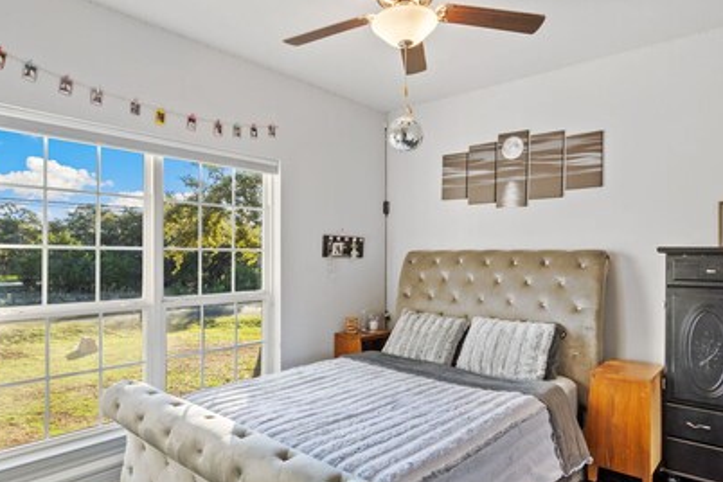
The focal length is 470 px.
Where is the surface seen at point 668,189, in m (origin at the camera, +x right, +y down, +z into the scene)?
(2.01, -0.33, 3.00)

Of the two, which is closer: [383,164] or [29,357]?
[29,357]

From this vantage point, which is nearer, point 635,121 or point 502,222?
point 635,121

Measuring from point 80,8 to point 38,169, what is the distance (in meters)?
0.93

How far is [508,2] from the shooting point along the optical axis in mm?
2549

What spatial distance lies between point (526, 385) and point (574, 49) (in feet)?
7.36

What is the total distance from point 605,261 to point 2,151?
364 centimetres

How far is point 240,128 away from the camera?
3427mm

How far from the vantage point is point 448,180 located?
4112 mm

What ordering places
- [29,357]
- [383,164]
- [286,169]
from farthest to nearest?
[383,164] > [286,169] > [29,357]

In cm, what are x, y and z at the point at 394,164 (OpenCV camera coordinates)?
(33, -73, 453)

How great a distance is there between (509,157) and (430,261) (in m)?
1.07

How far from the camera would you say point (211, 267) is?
11.0 feet

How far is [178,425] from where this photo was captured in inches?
77.1

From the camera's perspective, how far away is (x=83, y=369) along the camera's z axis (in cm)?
279

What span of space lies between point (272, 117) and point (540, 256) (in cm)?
226

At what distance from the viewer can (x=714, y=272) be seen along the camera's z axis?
255 centimetres

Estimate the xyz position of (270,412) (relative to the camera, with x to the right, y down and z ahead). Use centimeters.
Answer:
(-42, 81, 220)

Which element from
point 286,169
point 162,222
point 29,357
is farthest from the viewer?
point 286,169

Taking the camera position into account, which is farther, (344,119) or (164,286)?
(344,119)

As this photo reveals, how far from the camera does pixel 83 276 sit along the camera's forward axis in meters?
2.80

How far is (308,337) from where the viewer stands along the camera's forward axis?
3845 mm

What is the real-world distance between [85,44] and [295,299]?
2.15 metres
